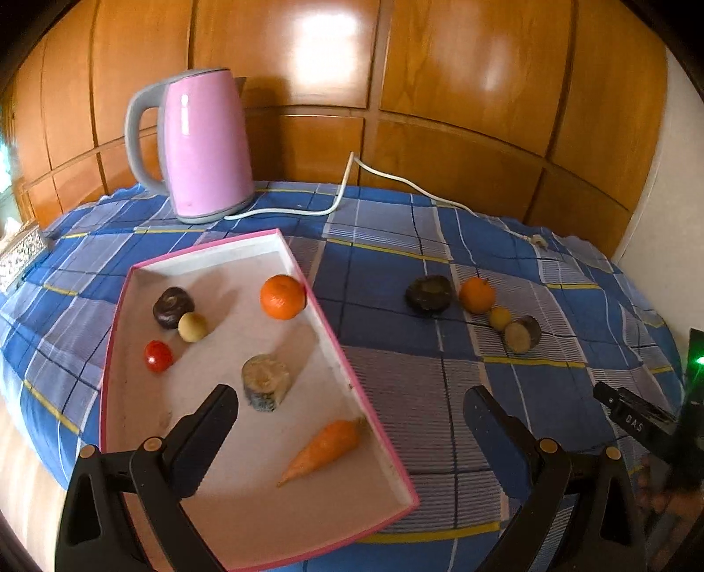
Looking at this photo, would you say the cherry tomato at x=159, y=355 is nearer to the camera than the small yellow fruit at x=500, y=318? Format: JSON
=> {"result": true}
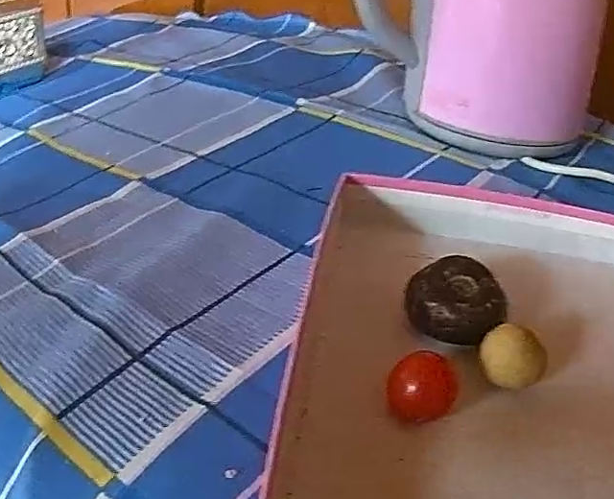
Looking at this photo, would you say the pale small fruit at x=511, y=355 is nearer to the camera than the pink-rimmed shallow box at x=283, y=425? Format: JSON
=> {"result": false}
